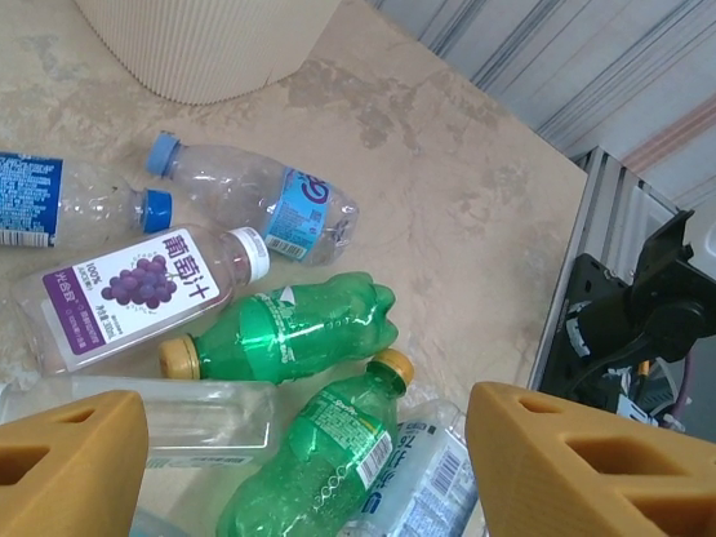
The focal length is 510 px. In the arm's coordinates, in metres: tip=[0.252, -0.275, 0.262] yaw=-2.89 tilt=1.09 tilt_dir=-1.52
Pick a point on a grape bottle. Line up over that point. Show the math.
Grape bottle: pixel (137, 292)
Where the gripper would land: (148, 510)
Error right in the image ≈ -0.030 m
Error up in the image ≈ 0.112 m
Image right, in the arm's axes = (cos(yaw), sin(yaw)) = (cos(-2.89), sin(-2.89)) = (-0.969, -0.249)
Image up, in the arm's axes = (-sin(yaw), cos(yaw)) = (0.249, -0.969)
Move = error right × image right + error up × image up = -0.030 × (-0.969, -0.249) + 0.112 × (0.249, -0.969) = (0.057, -0.101) m
New position = tip + move = (0.252, -0.275) + (0.057, -0.101) = (0.309, -0.376) m
Length of the move = √(0.057² + (-0.101)²) = 0.116 m
Lined up before the move (within 0.02 m)? 0.116 ≥ 0.02, so no
